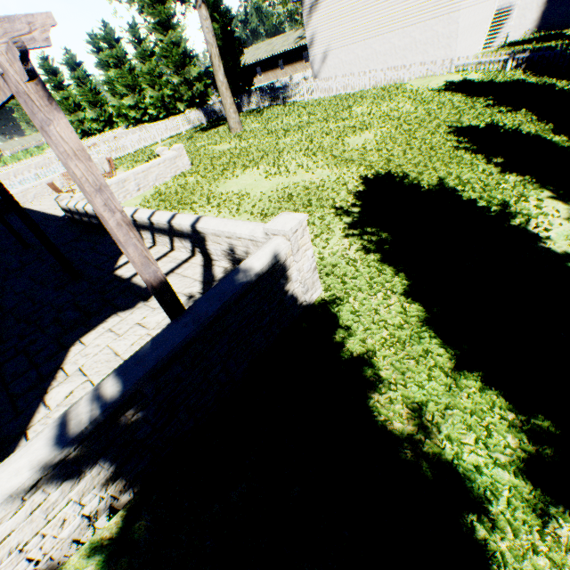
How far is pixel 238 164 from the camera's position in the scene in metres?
11.5

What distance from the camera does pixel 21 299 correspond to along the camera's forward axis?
6285mm

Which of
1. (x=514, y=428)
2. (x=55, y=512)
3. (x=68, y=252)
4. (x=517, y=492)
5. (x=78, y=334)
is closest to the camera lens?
(x=55, y=512)

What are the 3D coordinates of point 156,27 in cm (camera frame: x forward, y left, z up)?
(3025, 1366, 2737)

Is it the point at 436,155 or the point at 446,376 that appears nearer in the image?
the point at 446,376

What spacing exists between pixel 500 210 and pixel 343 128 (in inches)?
324

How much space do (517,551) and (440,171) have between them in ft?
26.4

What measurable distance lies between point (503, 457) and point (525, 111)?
12.5m

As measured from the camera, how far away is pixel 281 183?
9070 mm

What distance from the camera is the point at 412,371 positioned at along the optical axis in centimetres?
366

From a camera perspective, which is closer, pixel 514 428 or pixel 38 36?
pixel 38 36

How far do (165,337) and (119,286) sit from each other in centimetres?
361

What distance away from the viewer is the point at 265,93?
2488 cm

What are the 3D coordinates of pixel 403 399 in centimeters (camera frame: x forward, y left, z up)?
(336, -139, -135)

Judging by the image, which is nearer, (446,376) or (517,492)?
(517,492)

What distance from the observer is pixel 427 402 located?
3264 mm

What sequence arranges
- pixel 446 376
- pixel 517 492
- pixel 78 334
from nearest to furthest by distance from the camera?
pixel 517 492 < pixel 446 376 < pixel 78 334

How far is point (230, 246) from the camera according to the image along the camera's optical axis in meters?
4.78

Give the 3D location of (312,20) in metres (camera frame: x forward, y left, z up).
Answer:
(20.34, -1.94, 18.91)

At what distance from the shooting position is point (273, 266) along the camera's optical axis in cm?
361

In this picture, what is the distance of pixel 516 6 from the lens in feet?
68.5

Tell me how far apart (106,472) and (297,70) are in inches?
2223

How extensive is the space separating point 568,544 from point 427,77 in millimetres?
21403
